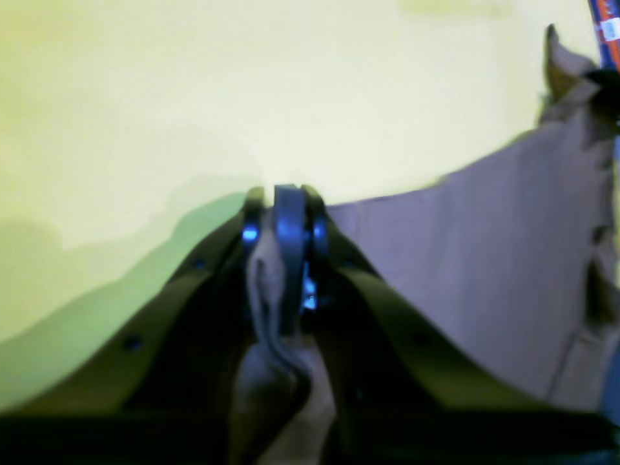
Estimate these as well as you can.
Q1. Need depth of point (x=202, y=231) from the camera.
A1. 4.5 inches.

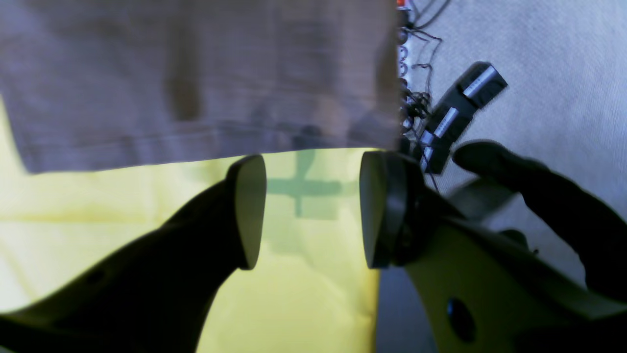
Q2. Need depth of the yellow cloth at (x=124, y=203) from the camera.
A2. 8.8 inches.

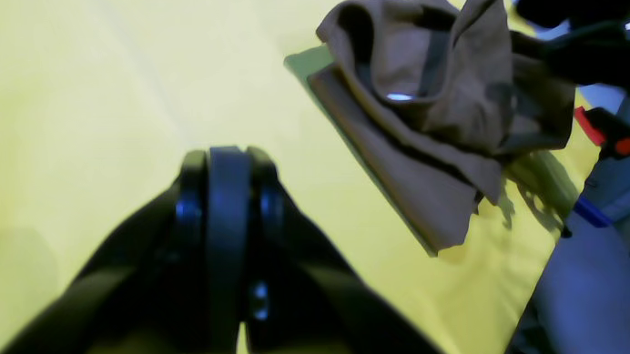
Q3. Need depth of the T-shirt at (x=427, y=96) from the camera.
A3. 16.0 inches.

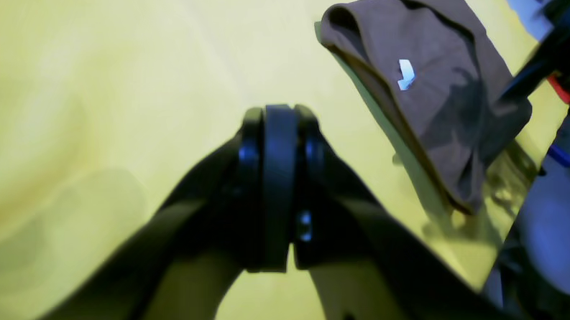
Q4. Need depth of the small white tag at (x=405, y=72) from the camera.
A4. 14.7 inches.

